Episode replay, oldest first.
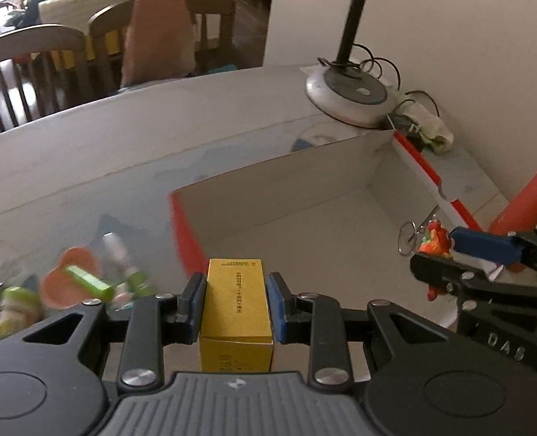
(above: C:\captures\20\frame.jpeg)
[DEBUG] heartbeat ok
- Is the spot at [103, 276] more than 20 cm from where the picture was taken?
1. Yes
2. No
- 1.
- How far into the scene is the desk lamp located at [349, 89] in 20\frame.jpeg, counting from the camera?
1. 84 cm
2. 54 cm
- 2.
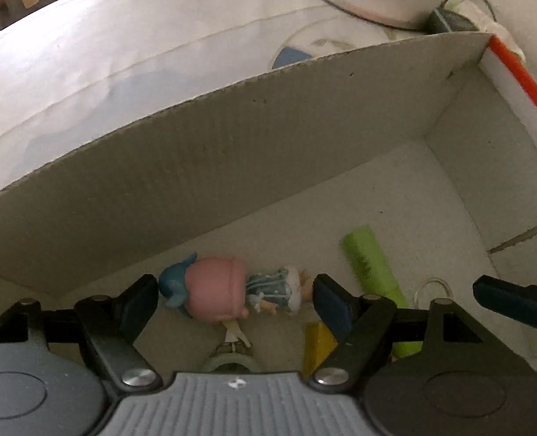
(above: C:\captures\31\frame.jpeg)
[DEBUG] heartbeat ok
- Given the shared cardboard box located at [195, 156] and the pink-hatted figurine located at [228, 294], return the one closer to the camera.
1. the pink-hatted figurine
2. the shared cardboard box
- 2.
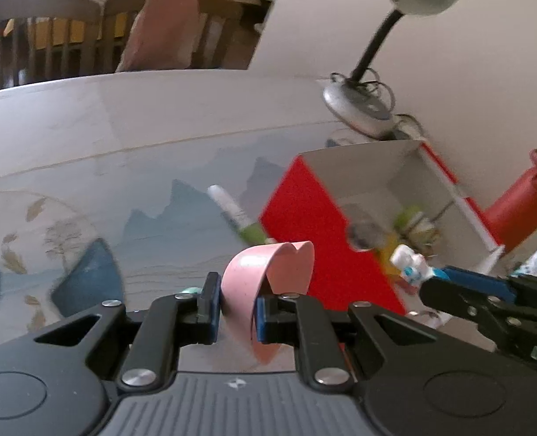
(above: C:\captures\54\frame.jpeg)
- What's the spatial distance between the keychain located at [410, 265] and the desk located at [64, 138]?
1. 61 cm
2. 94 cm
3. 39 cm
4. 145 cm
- 3.
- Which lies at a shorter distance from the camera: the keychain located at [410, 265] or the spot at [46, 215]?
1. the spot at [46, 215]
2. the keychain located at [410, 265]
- 2.
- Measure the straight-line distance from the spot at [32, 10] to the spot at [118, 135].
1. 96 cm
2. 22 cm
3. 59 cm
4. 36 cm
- 3.
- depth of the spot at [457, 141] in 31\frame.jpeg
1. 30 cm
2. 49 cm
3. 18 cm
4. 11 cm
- 3.
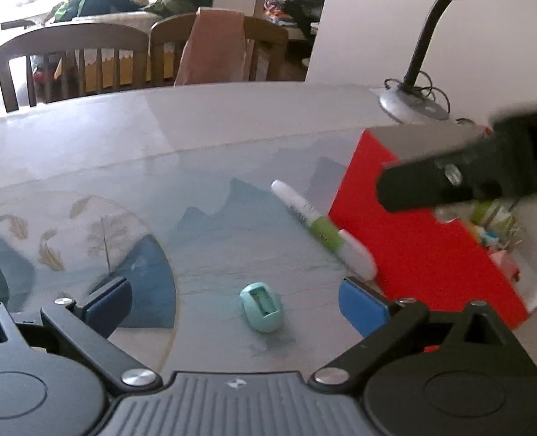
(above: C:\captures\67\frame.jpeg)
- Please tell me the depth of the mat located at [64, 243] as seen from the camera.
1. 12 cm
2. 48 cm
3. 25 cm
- 3.
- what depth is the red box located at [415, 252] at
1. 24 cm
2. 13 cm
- 1.
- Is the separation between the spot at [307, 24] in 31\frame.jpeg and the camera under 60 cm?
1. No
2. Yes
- 2.
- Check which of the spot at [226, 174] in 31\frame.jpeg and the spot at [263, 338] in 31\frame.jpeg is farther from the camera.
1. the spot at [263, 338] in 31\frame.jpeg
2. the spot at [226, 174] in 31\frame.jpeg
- 1.
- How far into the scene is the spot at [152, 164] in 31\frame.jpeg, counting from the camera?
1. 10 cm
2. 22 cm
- 1.
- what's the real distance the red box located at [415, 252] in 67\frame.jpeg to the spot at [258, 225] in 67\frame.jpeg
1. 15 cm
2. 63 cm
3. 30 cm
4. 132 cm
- 1.
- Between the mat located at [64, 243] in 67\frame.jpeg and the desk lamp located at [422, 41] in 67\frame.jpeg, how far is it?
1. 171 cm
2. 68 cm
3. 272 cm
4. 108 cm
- 2.
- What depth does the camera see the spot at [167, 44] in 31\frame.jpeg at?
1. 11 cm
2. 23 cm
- 2.
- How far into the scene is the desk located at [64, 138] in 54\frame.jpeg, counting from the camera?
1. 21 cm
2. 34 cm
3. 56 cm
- 2.
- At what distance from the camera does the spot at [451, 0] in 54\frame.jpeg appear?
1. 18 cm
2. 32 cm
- 2.
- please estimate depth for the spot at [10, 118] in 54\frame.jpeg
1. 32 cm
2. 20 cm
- 1.
